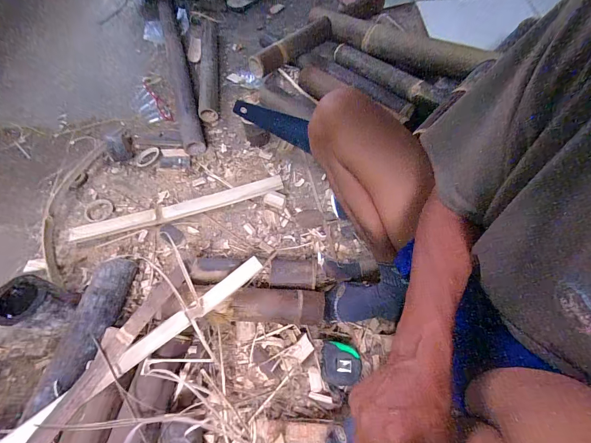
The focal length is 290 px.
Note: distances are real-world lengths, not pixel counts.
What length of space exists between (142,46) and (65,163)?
0.547m

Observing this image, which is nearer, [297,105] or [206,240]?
[206,240]

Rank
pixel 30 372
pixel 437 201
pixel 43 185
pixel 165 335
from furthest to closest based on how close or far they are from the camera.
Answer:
pixel 43 185 → pixel 30 372 → pixel 165 335 → pixel 437 201

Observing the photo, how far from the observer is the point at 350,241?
72.7 cm

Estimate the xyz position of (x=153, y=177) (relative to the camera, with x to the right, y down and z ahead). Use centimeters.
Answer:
(-40.7, -12.7, 83.8)

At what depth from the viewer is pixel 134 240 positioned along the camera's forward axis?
74.2 centimetres

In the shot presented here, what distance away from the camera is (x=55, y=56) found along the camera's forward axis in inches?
52.34

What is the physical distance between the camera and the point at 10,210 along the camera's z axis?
804 millimetres

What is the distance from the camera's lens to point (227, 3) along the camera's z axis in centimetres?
121.1

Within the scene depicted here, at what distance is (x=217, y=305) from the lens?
22.39 inches

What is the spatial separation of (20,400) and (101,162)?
1.970 ft

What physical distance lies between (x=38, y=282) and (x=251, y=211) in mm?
457

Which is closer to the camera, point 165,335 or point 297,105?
point 165,335

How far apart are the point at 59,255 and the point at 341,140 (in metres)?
0.745

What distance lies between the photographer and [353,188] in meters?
0.509

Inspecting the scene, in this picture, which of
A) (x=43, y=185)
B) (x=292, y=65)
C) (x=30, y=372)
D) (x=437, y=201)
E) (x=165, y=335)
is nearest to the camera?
(x=437, y=201)

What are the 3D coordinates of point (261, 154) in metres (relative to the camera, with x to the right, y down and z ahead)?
(-0.100, -0.197, 0.861)

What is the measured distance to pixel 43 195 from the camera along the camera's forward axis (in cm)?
81.2

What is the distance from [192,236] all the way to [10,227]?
19.54 inches

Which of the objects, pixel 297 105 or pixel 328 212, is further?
pixel 297 105

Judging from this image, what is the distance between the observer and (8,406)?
591mm

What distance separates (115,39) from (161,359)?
120.2cm

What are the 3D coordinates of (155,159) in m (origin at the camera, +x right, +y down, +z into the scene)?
(-0.411, -0.183, 0.857)
